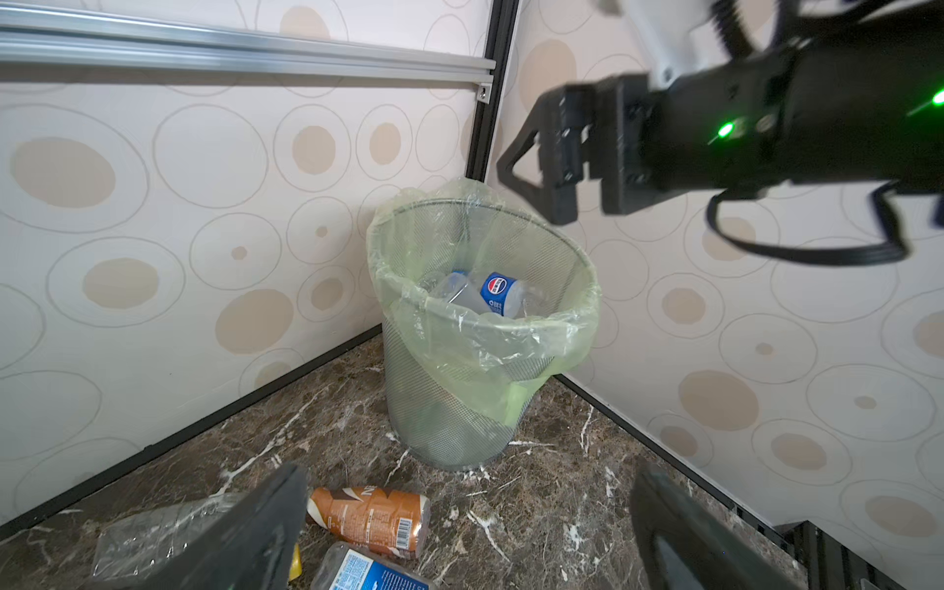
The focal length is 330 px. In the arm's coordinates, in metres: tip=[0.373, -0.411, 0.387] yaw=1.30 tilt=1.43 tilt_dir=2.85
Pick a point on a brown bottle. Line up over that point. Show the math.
Brown bottle: pixel (372, 519)
Where the gripper would land: below the picture
Offset right in the picture ≈ -0.052 m
Offset up in the picture ≈ 0.119 m
Picture right, in the arm's axes = (cos(yaw), sin(yaw)) = (cos(1.30), sin(1.30)) = (0.267, 0.964)
Picture up, in the arm's axes = (-sin(yaw), cos(yaw)) = (-0.964, 0.267)
Move = offset right × picture right + offset up × picture up = -0.052 × (0.267, 0.964) + 0.119 × (-0.964, 0.267) = (-0.129, -0.018) m
Target = tip + move = (0.373, -0.411) + (-0.129, -0.018) = (0.244, -0.429) m
Length of the move = √((-0.129)² + (-0.018)²) = 0.130 m
Lined up before moving (within 0.02 m)? 0.130 ≥ 0.02, so no
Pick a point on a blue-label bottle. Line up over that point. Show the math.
Blue-label bottle: pixel (497, 293)
Where the gripper would land: below the picture
Offset right in the picture ≈ 0.073 m
Offset up in the picture ≈ 0.337 m
Picture right, in the arm's axes = (cos(yaw), sin(yaw)) = (cos(1.30), sin(1.30)) = (0.267, 0.964)
Picture up, in the arm's axes = (-sin(yaw), cos(yaw)) = (-0.964, 0.267)
Move = offset right × picture right + offset up × picture up = 0.073 × (0.267, 0.964) + 0.337 × (-0.964, 0.267) = (-0.305, 0.160) m
Target = tip + move = (0.373, -0.411) + (-0.305, 0.160) = (0.068, -0.251) m
Length of the move = √((-0.305)² + 0.160²) = 0.344 m
Lined up before moving (within 0.02 m)? 0.344 ≥ 0.02, so no
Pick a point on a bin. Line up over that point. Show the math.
Bin: pixel (448, 409)
Where the gripper would land: below the picture
Offset right in the picture ≈ 0.019 m
Offset up in the picture ≈ 0.216 m
Picture right, in the arm's axes = (cos(yaw), sin(yaw)) = (cos(1.30), sin(1.30)) = (0.267, 0.964)
Picture up, in the arm's axes = (-sin(yaw), cos(yaw)) = (-0.964, 0.267)
Move = offset right × picture right + offset up × picture up = 0.019 × (0.267, 0.964) + 0.216 × (-0.964, 0.267) = (-0.203, 0.076) m
Target = tip + move = (0.373, -0.411) + (-0.203, 0.076) = (0.170, -0.335) m
Length of the move = √((-0.203)² + 0.076²) = 0.217 m
Lined up before moving (within 0.02 m)? 0.217 ≥ 0.02, so no
